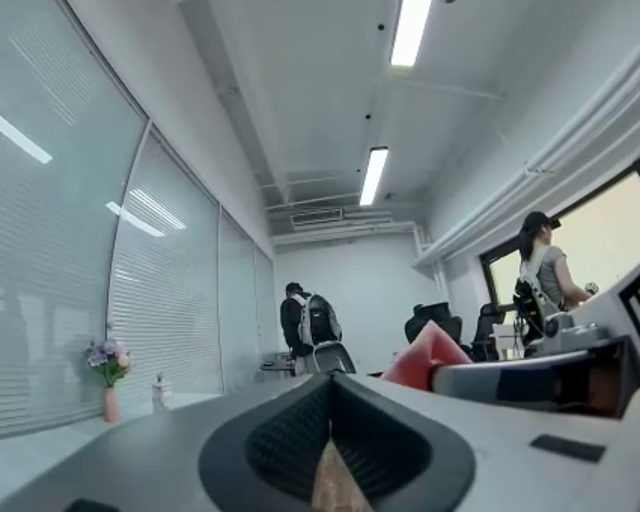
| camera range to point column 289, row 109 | 2.39 meters |
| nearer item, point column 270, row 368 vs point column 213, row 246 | point column 213, row 246 |
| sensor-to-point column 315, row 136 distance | 2.80 meters |
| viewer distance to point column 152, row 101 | 1.13 meters |
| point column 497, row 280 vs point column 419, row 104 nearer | point column 419, row 104 |
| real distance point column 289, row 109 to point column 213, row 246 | 1.80 meters |
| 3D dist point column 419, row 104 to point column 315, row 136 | 1.35 meters |
